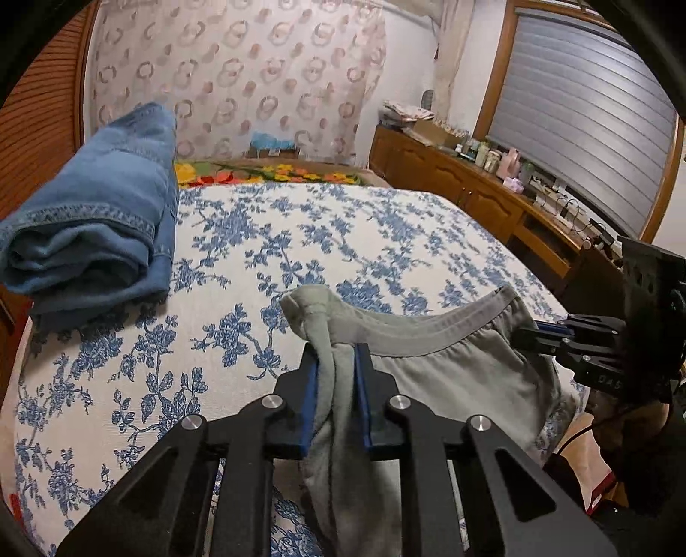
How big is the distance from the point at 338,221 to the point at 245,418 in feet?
0.944

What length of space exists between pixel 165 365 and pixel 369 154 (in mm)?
2315

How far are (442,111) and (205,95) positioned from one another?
1.758 meters

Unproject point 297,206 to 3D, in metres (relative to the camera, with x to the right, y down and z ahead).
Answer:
(-0.050, -0.108, 0.333)

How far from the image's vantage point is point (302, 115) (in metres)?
1.651

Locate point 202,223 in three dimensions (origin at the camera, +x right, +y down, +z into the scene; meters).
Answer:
(-0.149, -0.074, 0.264)

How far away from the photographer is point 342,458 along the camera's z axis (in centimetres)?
9.0

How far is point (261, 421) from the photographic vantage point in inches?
2.56

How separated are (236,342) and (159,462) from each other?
0.127 meters

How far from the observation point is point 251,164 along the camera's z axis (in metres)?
1.147

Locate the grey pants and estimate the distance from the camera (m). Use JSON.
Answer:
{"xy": [450, 377], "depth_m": 0.130}

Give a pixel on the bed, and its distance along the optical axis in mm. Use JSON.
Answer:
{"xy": [386, 240], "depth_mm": 316}

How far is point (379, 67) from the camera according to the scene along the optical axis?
1529 millimetres

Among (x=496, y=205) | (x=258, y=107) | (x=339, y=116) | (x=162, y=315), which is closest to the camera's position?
(x=162, y=315)

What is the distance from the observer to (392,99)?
1768 mm

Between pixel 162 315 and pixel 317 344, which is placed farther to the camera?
pixel 162 315

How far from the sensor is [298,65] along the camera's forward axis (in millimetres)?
1368

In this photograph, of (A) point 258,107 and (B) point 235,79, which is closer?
(B) point 235,79

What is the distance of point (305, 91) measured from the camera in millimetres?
1527
